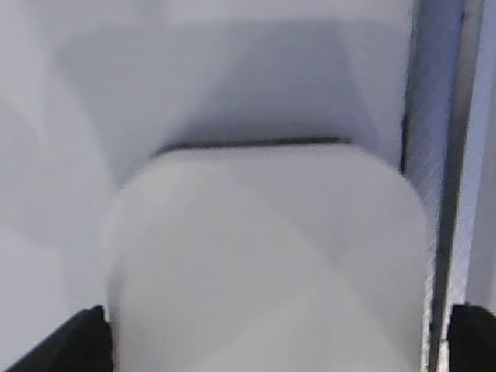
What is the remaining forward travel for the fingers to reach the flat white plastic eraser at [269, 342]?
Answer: 0.5 cm
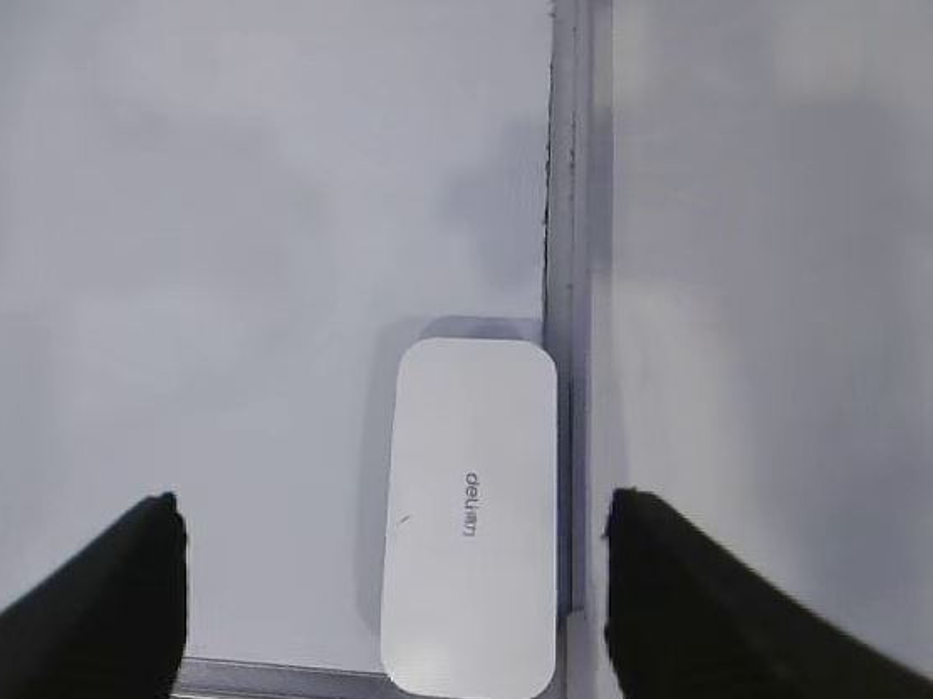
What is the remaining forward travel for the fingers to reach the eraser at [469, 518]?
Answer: 15.2 cm
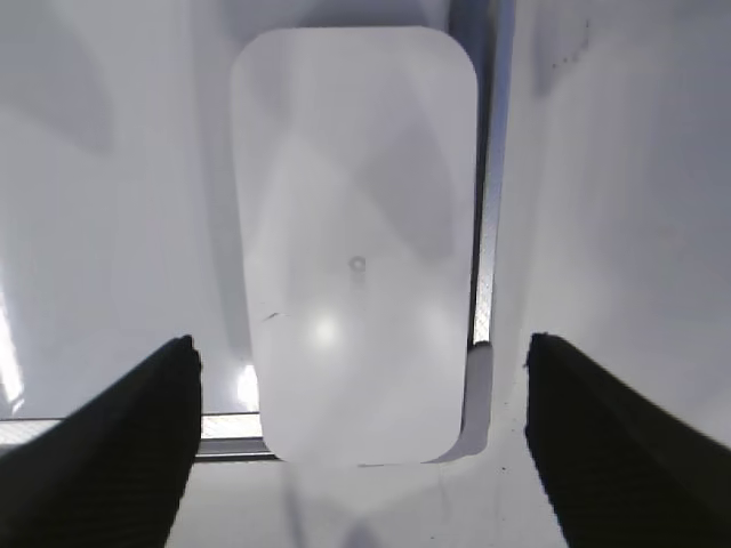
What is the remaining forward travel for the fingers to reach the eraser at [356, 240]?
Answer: 4.0 cm
